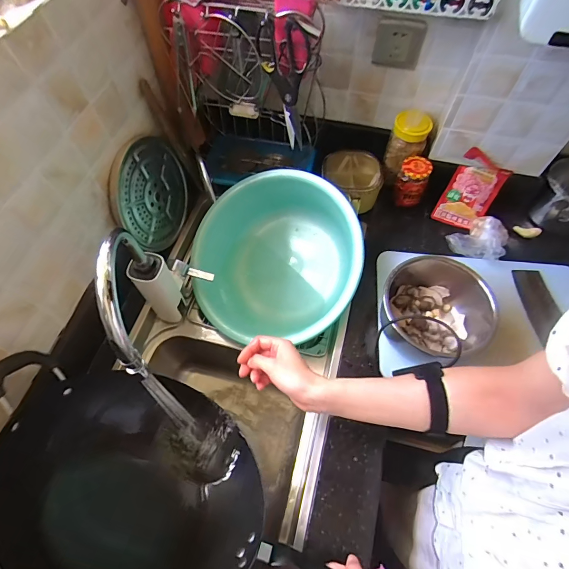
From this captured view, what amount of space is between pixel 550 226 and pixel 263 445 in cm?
84.9

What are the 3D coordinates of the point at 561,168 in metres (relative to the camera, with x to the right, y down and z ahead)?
(0.623, -0.262, 0.792)

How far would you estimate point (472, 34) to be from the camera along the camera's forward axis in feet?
2.166

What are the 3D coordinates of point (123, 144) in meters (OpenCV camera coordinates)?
(-0.288, -0.252, 0.632)

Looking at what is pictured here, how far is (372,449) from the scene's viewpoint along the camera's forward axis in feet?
2.028

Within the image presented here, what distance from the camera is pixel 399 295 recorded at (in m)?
0.724

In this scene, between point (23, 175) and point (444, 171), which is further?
point (444, 171)

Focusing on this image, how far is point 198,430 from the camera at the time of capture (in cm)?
63.5

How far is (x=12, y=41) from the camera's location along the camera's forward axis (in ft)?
1.386

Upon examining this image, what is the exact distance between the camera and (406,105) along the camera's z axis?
0.846 meters

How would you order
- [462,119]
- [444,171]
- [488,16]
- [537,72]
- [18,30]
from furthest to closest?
1. [444,171]
2. [462,119]
3. [537,72]
4. [488,16]
5. [18,30]

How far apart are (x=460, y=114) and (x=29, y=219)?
798 mm

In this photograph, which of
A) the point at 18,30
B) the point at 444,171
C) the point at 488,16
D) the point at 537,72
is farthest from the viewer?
the point at 444,171

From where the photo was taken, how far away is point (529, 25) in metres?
0.512

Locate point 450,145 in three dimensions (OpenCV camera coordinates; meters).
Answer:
(0.370, -0.310, 0.784)

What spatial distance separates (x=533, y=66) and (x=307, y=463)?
0.819 meters

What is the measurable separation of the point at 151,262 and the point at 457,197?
0.700 m

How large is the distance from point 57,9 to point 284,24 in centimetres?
31.7

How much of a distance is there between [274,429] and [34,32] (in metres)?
0.837

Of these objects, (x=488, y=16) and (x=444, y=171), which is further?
(x=444, y=171)

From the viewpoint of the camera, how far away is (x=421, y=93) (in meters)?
0.809

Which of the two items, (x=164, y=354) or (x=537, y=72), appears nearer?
(x=537, y=72)

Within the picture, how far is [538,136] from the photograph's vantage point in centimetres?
71.1
